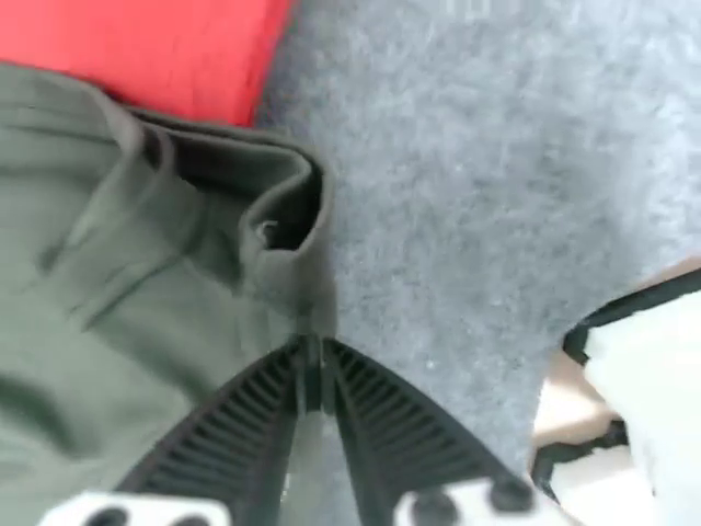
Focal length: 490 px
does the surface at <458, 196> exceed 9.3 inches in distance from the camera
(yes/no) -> no
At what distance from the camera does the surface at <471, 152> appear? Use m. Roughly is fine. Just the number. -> 0.16
